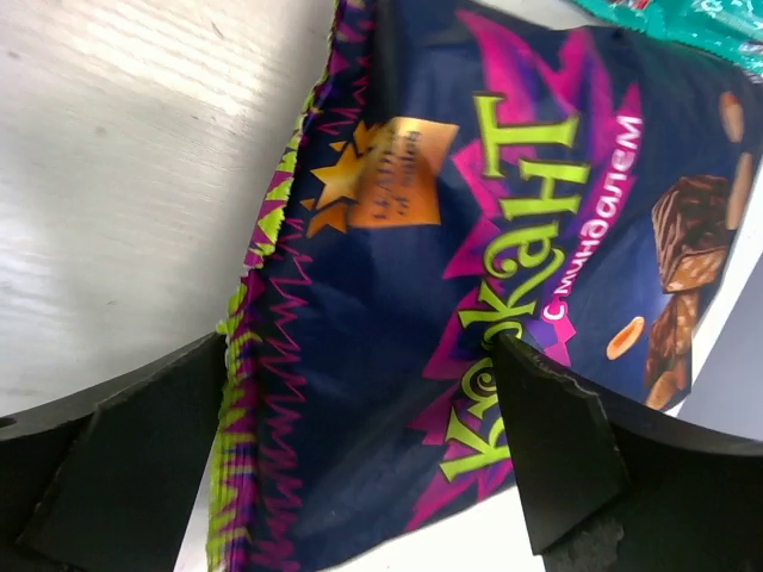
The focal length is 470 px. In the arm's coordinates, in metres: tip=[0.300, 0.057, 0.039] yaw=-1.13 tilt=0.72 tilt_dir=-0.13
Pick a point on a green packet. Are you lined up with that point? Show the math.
Green packet: pixel (724, 29)
Going straight down, the gripper lands at: (362, 344)
Error right in the image ≈ 0.161 m
Error up in the image ≈ 0.107 m
Image right, in the arm's axes = (cos(yaw), sin(yaw)) = (cos(-1.13), sin(-1.13)) = (0.427, -0.904)
Image up, in the arm's axes = (-sin(yaw), cos(yaw)) = (0.904, 0.427)
Move = error right * image right + error up * image up = 0.161 * (0.427, -0.904) + 0.107 * (0.904, 0.427) = (0.165, -0.100) m
Target = tip + move = (0.300, 0.057) + (0.165, -0.100) = (0.465, -0.043) m
Length of the move = sqrt(0.165^2 + (-0.100)^2) = 0.193 m
Lined up (within 0.02 m)? 0.193 >= 0.02, so no
